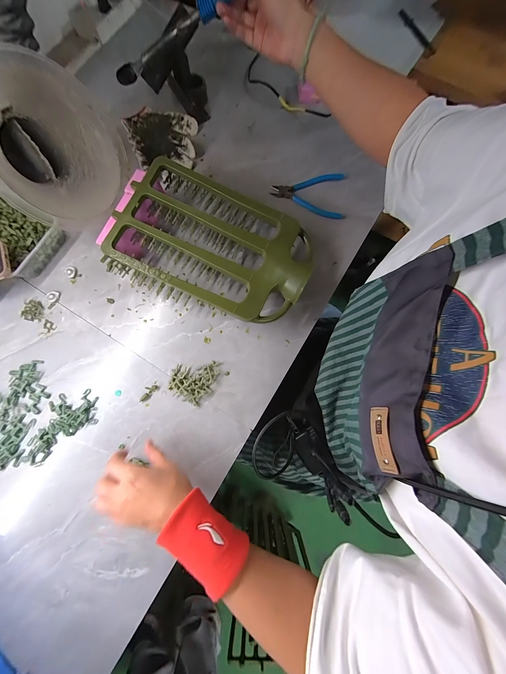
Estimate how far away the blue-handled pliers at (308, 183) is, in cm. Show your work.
Edges: (271, 185), (344, 217)
Real size across the line of sight: about 16.1 cm
Apparent size = sqrt((344 - 271)^2 + (217 - 185)^2) = 80 px
Focal length: about 230 px
Depth = focal length * real size / apparent size = 230 * 16.1 / 80 = 46.3 cm
